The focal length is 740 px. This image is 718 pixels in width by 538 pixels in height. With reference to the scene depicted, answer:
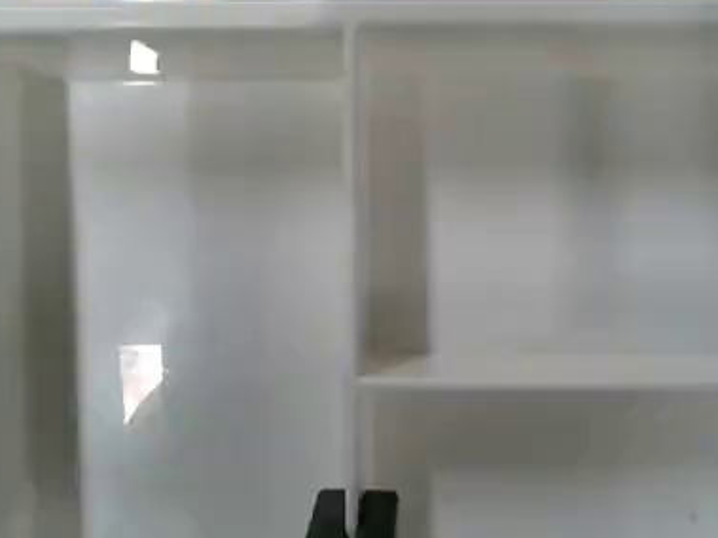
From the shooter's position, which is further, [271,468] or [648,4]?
[271,468]

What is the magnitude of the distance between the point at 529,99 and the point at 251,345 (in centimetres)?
8.8

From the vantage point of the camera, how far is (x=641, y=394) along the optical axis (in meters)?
0.170

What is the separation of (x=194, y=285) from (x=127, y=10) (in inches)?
2.49

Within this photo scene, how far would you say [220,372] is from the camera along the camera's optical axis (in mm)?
178

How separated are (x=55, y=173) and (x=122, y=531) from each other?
0.291ft

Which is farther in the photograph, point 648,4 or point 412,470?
point 412,470

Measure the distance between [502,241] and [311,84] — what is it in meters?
0.058

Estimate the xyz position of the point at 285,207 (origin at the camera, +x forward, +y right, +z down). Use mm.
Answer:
(178, -17, -15)

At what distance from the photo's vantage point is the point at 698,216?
169 mm

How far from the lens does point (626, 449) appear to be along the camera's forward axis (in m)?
0.168

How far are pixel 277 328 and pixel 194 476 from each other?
0.041 m

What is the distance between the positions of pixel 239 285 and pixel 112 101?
0.178 feet

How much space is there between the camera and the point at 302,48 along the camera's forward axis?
0.163 metres

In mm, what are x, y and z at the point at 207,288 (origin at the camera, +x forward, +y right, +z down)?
(180, -36, 5)

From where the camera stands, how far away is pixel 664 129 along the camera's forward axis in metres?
0.169

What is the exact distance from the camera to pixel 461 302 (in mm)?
173

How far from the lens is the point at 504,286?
0.173 metres

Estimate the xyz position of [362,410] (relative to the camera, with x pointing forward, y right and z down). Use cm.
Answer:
(17.2, 0.1, 3.3)

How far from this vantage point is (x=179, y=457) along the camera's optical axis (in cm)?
17.8
